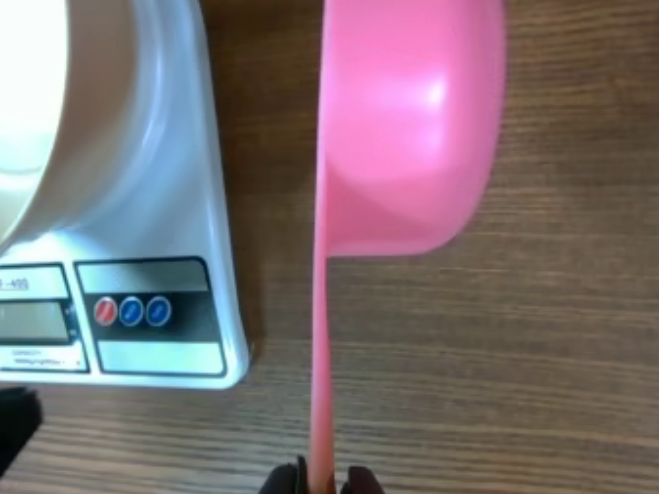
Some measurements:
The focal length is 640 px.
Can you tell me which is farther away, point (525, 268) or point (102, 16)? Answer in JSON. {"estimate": "point (525, 268)"}
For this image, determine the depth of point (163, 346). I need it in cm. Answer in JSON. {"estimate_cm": 27.9}
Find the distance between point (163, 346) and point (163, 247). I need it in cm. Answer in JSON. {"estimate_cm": 4.7}
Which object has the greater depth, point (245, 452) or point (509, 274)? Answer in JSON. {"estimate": "point (245, 452)"}
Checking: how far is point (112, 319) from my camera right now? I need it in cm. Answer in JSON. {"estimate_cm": 28.4}
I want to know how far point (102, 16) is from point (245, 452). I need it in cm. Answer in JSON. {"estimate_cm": 19.7}
